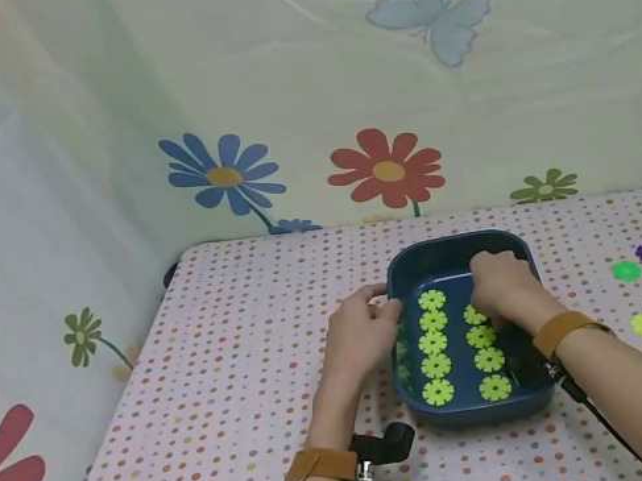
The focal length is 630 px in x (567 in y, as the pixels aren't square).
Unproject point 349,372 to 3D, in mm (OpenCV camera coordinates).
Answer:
(28, 132, 578)

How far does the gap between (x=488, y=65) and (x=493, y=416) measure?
0.412 meters

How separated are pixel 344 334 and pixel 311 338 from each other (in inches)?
6.80

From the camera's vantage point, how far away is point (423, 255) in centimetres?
75.6

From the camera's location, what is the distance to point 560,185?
796 mm

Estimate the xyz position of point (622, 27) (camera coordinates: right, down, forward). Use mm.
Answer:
(312, -247, 597)

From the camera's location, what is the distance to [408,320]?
2.418 feet

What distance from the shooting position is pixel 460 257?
75.6 cm

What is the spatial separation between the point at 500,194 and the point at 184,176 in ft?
1.377

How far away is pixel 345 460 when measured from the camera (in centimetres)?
52.8

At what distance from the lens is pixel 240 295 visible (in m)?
0.879

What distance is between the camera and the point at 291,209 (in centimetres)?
90.5

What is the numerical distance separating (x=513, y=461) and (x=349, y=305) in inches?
8.96

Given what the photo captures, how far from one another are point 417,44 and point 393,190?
0.253 metres

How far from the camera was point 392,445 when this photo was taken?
55.6cm

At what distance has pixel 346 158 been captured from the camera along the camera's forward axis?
0.801m

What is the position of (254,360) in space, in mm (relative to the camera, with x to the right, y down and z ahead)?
(-73, 158, 783)
